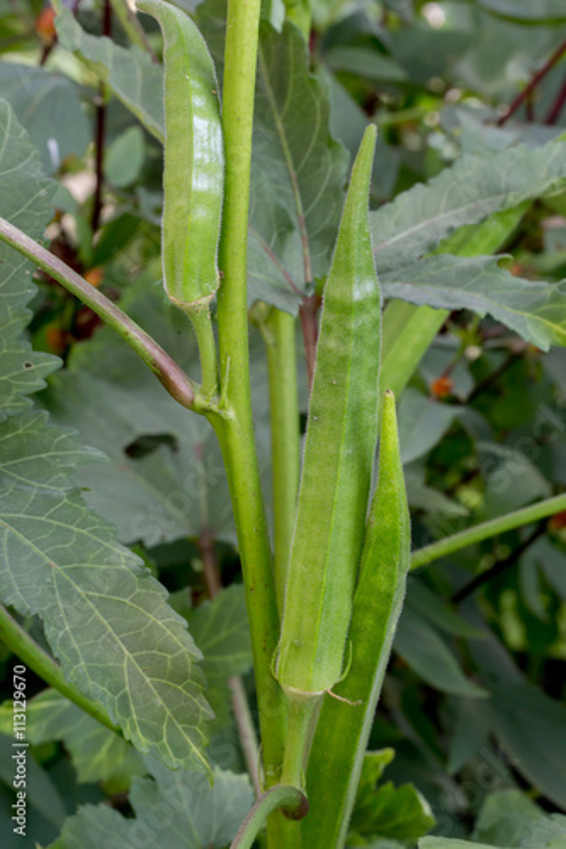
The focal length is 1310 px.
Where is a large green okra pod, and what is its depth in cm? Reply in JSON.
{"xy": [337, 454], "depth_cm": 34.1}
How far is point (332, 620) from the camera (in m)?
0.342
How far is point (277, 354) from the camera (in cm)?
39.6
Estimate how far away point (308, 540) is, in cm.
33.9
